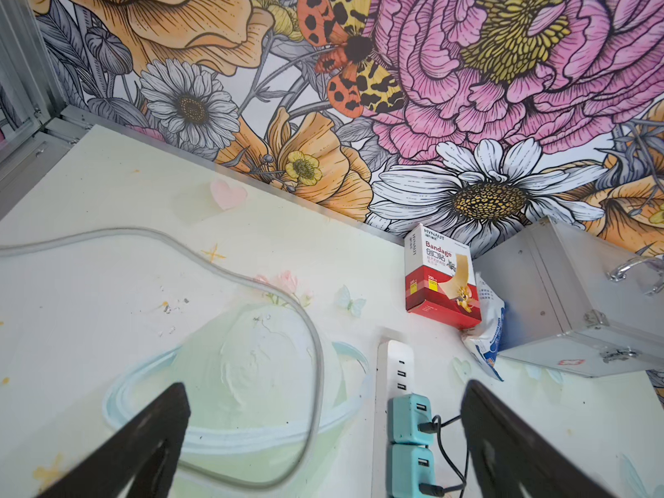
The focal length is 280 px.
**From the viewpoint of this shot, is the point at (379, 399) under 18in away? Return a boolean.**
True

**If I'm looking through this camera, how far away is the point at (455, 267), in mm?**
Roughly 460mm.

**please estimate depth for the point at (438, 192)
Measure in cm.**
44cm from the camera.

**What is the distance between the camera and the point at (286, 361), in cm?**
It's about 33cm away.

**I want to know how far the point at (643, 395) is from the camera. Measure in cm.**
It's roughly 58cm from the lens.

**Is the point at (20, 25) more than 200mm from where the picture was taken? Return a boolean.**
True

